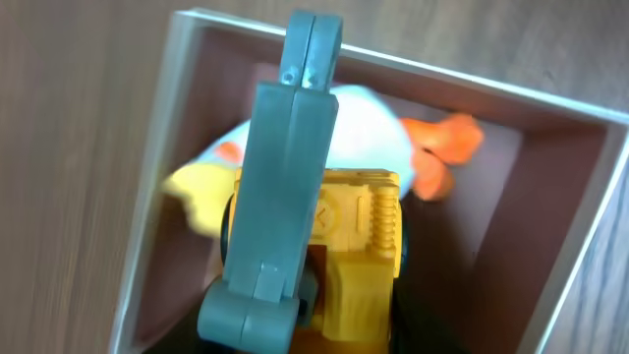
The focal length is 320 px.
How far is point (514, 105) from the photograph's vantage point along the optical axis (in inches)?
5.73

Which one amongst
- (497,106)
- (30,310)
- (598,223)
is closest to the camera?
(497,106)

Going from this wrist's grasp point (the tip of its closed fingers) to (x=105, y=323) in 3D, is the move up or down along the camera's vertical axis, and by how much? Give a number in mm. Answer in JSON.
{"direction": "down", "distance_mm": 103}

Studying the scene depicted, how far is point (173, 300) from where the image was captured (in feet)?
0.670

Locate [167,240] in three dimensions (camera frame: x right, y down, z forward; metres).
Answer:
(-0.086, 0.036, 0.183)

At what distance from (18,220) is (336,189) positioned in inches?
14.69

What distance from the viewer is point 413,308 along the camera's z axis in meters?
0.073

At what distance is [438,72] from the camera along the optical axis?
139 mm

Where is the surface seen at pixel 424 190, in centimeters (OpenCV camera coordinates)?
(6.2, 0.7, 18.3)

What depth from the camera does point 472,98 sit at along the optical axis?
0.515ft

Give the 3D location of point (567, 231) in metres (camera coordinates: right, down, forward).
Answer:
(0.112, 0.024, 0.141)

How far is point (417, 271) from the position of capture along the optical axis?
23.0cm

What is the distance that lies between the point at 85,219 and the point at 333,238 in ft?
0.994

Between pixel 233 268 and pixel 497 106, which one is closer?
pixel 233 268

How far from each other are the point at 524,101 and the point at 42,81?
1.214ft

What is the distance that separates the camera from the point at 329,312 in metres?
0.076

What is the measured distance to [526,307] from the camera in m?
0.153

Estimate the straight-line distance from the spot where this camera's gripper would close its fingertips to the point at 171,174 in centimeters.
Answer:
11.3

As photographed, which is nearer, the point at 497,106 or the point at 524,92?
the point at 524,92

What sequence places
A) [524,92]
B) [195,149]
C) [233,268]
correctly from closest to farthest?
[233,268]
[524,92]
[195,149]

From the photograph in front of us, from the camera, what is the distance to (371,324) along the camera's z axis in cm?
7.5

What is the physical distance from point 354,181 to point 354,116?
8.3 centimetres

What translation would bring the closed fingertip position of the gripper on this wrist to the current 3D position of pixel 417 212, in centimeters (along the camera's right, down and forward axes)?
(7.2, -0.9, 12.8)

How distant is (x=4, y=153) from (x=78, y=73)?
0.116 meters

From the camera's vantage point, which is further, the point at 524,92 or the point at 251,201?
the point at 524,92

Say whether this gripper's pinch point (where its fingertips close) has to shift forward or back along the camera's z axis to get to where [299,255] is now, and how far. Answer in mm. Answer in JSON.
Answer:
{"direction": "back", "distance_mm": 32}

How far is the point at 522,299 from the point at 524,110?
9.3 cm
